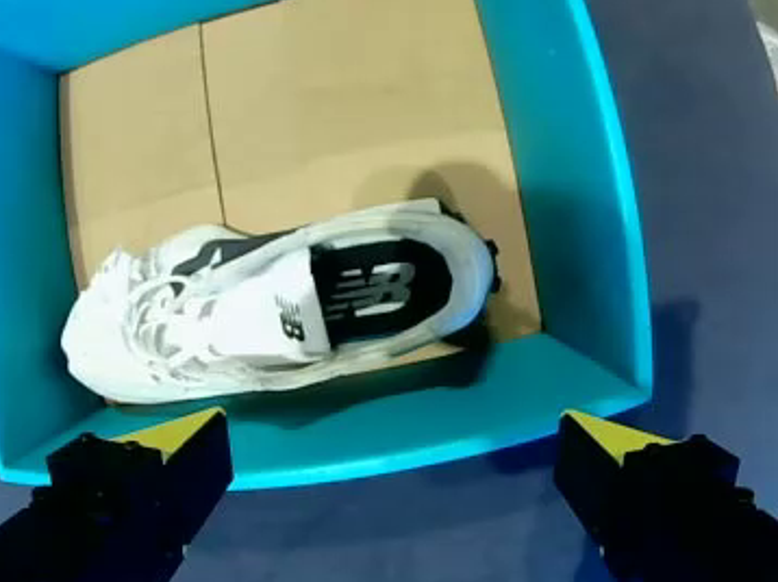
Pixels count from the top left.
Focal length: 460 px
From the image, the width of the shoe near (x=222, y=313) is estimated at 8 cm.
